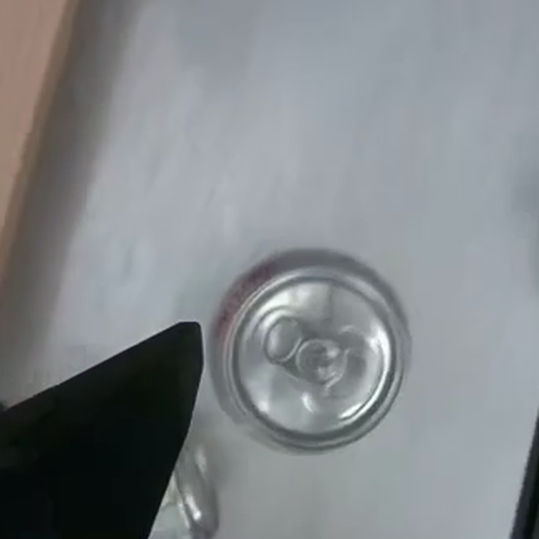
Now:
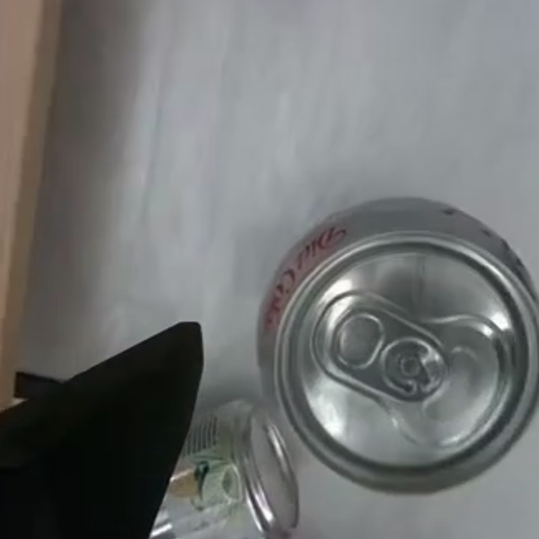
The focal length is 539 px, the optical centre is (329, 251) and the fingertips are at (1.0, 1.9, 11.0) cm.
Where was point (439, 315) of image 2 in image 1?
[337, 326]
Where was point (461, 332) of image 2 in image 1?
[352, 339]
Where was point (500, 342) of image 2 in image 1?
[377, 348]
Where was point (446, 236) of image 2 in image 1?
[346, 272]
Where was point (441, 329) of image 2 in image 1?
[339, 336]
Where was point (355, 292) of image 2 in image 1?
[282, 307]
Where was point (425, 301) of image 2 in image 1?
[330, 315]
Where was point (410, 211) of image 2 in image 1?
[325, 255]
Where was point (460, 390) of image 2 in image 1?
[350, 379]
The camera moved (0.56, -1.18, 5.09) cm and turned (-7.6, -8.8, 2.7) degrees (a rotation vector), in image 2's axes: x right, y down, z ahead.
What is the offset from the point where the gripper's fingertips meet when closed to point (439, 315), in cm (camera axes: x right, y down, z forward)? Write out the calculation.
In image 1: (337, 326)
Lens distortion: small
With the camera's turn undone = (337, 326) rotated by (7.6, 8.8, -2.7) degrees = (422, 252)
Parallax in y = 252 - 315 = -63 px
Pixels from centre = 252 - 251 = 1 px
Depth = (focal length * move down - pixels from centre * move ahead) / parallax = (539 * (-1.18) - 1 * 5.09) / (-63) = (-636.02 - 5.09) / (-63) = -641.11 / (-63) = 10.2 cm
Right of the camera = (x - centre x) * depth / focal length = (439 - 329) * 10.2 / 539 = 2.1 cm
Down from the camera = (y - centre y) * depth / focal length = (315 - 251) * 10.2 / 539 = 1.2 cm
From the fingertips = (right, down, depth) - fingertips = (2.1, 1.2, 10.2) - (1.0, 1.9, 11.0) = (1.1, -0.7, -0.8) cm
Between the fingers? yes
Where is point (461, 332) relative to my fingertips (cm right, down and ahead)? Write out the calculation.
In image 1: (352, 339)
Lens distortion: small
With the camera's turn undone = (352, 339) rotated by (7.6, 8.8, -2.7) degrees = (438, 264)
Parallax in y = 264 - 332 = -68 px
Pixels from centre = 264 - 251 = 13 px
Depth = (focal length * move down - pixels from centre * move ahead) / parallax = (539 * (-1.18) - 13 * 5.09) / (-68) = (-636.02 - 66.17) / (-68) = -702.19 / (-68) = 10.3 cm
Right of the camera = (x - centre x) * depth / focal length = (461 - 329) * 10.3 / 539 = 2.5 cm
Down from the camera = (y - centre y) * depth / focal length = (332 - 251) * 10.3 / 539 = 1.5 cm
From the fingertips = (right, down, depth) - fingertips = (2.5, 1.5, 10.3) - (1.0, 1.9, 11.0) = (1.5, -0.4, -0.7) cm
Between the fingers? yes
